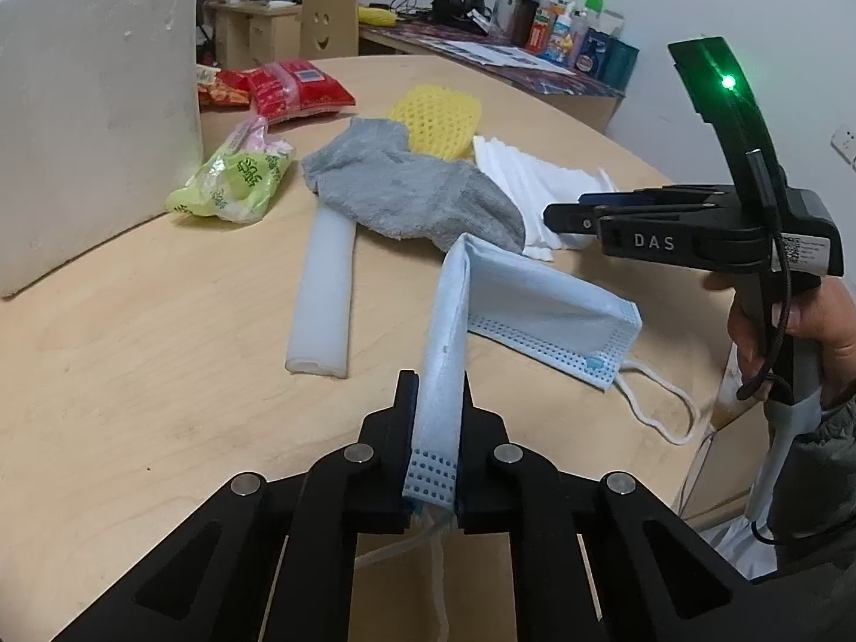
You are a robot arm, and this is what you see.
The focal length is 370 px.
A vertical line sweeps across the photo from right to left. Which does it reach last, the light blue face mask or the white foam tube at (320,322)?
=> the white foam tube
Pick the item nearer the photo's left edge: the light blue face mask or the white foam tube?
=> the white foam tube
